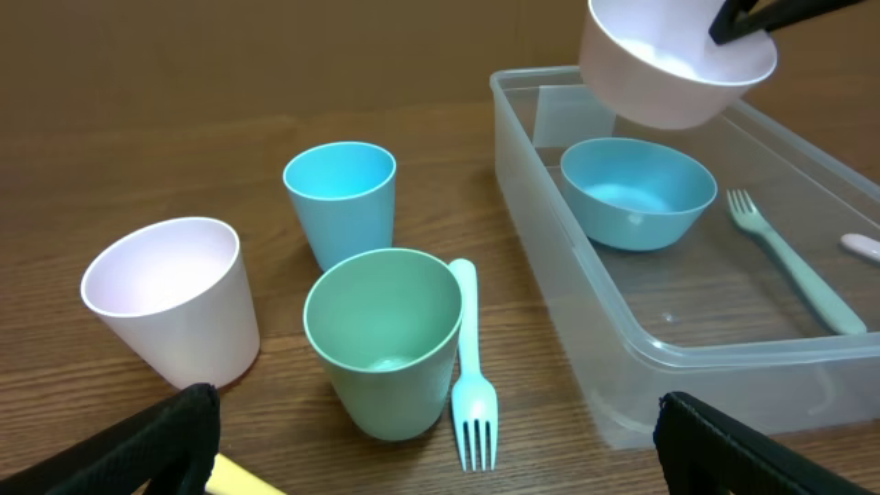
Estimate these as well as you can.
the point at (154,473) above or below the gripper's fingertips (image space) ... below
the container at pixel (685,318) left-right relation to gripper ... right
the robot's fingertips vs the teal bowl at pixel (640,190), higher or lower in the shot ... lower
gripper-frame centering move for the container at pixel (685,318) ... 16.9 centimetres to the right; 10.7 centimetres down
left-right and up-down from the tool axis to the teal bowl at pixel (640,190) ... 17.9 centimetres to the right; 5.8 centimetres down
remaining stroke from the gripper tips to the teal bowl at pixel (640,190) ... 31.5 centimetres
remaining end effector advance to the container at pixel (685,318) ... 18.6 centimetres
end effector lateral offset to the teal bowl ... 17.9 centimetres to the right
